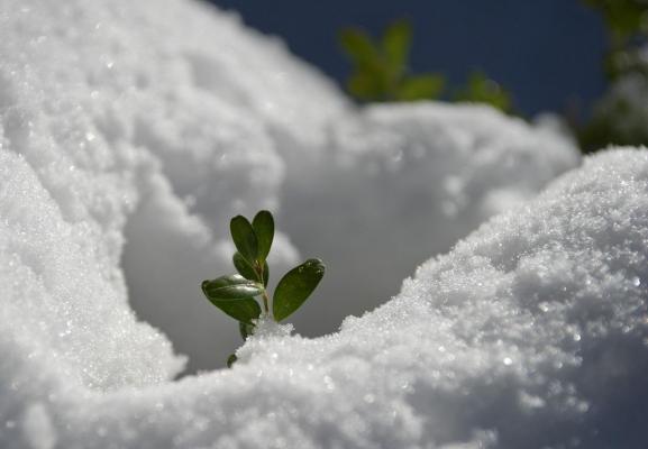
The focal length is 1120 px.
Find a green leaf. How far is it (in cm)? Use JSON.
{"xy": [297, 287], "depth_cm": 32.0}
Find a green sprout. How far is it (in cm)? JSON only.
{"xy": [257, 278], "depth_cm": 32.5}
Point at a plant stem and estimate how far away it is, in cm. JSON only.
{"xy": [264, 291], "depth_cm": 32.1}
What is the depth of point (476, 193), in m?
0.43
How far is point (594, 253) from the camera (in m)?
0.31
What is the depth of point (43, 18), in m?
0.38
